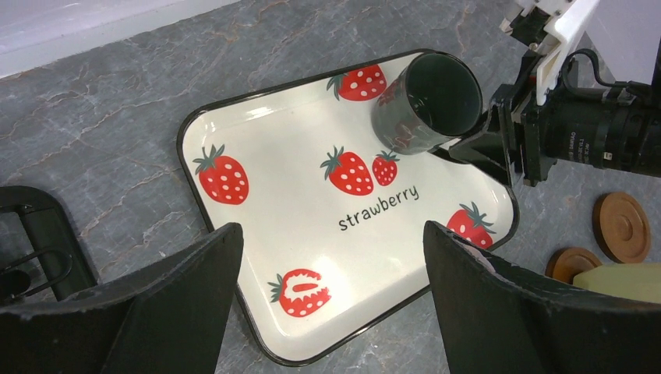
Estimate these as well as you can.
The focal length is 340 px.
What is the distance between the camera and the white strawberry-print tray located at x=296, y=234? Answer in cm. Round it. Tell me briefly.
The z-distance from the camera to the white strawberry-print tray located at x=296, y=234 is 34 cm.
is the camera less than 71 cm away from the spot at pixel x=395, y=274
Yes.
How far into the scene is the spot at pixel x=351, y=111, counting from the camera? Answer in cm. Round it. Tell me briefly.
The estimated depth of the spot at pixel x=351, y=111 from the camera is 39 cm.
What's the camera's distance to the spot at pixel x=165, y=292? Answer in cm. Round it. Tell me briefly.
The depth of the spot at pixel x=165, y=292 is 8 cm.
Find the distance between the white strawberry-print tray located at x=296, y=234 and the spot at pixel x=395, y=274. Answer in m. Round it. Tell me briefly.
The white strawberry-print tray located at x=296, y=234 and the spot at pixel x=395, y=274 are 0.12 m apart.
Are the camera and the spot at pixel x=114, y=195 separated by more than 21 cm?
Yes.
